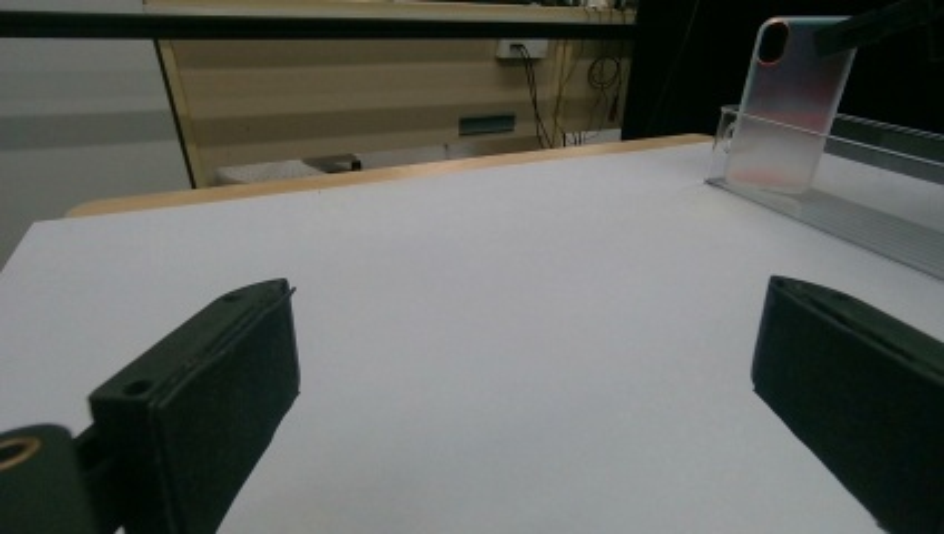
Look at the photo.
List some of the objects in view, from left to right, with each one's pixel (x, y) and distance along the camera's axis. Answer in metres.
1. white power outlet: [535, 50]; 1.548 m
2. translucent phone case: [791, 94]; 0.422 m
3. clear acrylic tray: [873, 185]; 0.352 m

